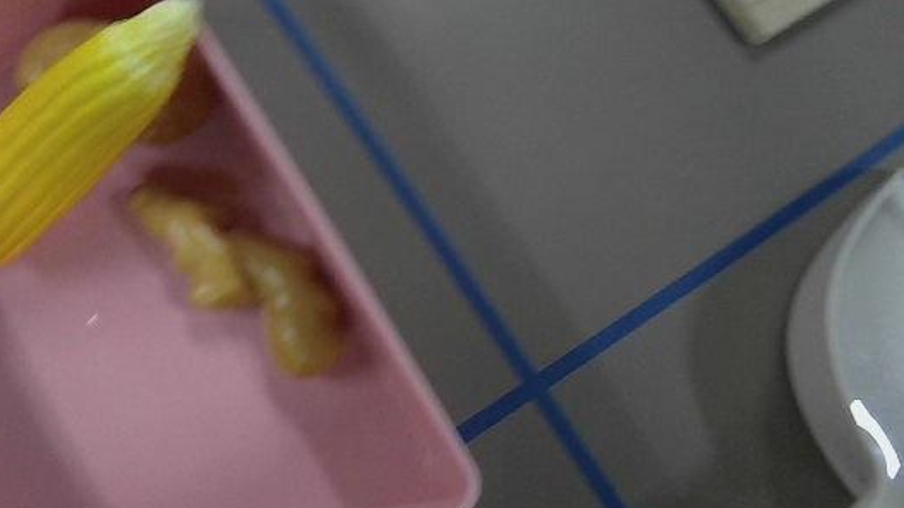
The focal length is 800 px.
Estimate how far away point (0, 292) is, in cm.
40.7
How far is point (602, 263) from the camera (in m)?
0.455
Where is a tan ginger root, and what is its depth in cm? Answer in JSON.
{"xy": [182, 225], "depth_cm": 40.2}
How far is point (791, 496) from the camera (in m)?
0.443
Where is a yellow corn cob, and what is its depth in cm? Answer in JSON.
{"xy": [67, 127], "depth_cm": 34.1}
